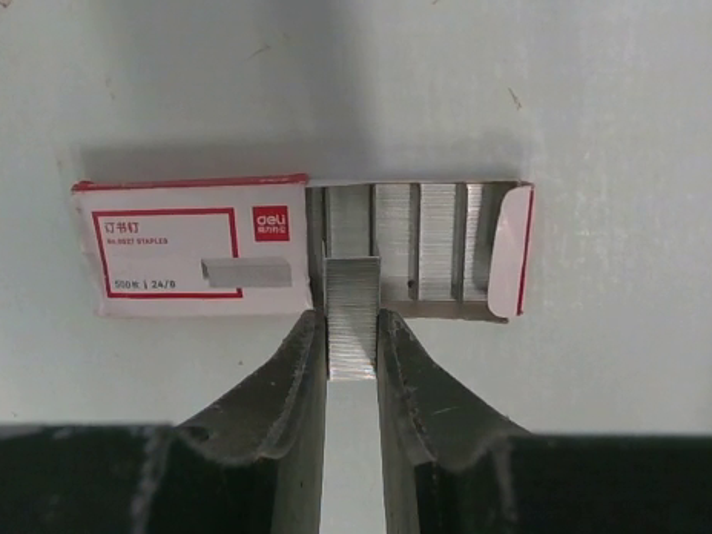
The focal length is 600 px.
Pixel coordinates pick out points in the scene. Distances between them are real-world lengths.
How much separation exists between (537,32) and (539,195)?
0.138 feet

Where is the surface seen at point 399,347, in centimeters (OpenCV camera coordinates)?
(0.8, 1.5, 11.5)

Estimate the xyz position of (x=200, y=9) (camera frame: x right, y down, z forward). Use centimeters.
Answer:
(-4.1, -6.8, 15.8)

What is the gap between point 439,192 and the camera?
0.534ft

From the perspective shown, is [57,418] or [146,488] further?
[57,418]

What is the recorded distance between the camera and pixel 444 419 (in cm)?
8.2

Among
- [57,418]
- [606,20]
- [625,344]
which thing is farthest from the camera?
[57,418]

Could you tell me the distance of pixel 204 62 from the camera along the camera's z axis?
16.1cm

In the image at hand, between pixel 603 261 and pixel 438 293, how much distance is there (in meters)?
0.05

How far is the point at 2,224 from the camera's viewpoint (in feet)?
0.60

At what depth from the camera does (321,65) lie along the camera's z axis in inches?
6.25

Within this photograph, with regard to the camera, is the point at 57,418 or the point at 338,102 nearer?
the point at 338,102

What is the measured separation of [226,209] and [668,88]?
0.392ft

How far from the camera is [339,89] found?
160mm

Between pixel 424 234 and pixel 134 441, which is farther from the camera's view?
pixel 424 234

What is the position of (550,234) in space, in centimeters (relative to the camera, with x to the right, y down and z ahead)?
(5.4, -0.9, 16.6)

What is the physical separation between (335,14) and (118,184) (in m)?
0.07

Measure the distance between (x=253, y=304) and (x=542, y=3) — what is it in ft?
0.36

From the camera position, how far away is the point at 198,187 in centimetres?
16.2

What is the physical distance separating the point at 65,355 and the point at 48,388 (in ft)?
0.05

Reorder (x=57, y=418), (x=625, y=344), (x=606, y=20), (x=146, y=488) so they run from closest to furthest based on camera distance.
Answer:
(x=146, y=488)
(x=606, y=20)
(x=625, y=344)
(x=57, y=418)

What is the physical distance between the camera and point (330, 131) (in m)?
0.16

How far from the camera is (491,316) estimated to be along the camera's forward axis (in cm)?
16.7
